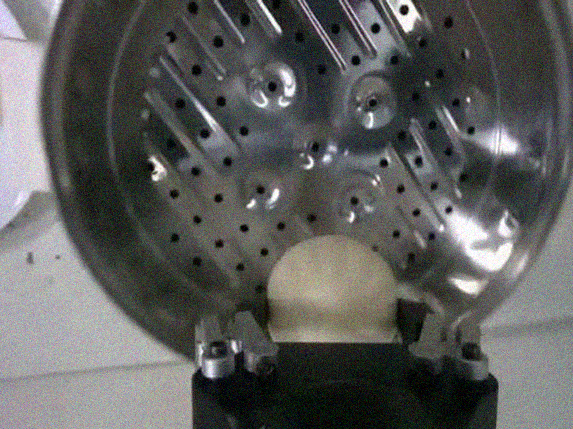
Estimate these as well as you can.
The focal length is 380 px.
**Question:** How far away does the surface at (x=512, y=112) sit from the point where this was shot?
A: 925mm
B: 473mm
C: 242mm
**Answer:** C: 242mm

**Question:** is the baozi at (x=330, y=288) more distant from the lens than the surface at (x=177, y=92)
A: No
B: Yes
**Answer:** A: No

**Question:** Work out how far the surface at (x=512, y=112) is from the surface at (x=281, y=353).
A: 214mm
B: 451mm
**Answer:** A: 214mm

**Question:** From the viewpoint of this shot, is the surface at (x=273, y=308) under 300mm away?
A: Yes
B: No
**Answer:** A: Yes

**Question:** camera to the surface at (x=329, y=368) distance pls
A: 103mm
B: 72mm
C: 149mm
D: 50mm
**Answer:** C: 149mm

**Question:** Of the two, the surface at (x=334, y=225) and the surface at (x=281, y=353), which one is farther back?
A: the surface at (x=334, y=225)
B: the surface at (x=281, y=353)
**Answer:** A: the surface at (x=334, y=225)

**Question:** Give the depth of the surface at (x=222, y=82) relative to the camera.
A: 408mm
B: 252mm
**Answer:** B: 252mm

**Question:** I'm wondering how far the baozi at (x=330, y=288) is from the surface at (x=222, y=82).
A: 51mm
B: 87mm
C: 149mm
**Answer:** C: 149mm

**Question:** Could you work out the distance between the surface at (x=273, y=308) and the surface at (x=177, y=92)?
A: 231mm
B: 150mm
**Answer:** B: 150mm

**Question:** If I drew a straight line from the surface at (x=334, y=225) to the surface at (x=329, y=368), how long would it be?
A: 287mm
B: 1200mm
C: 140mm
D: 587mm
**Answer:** C: 140mm

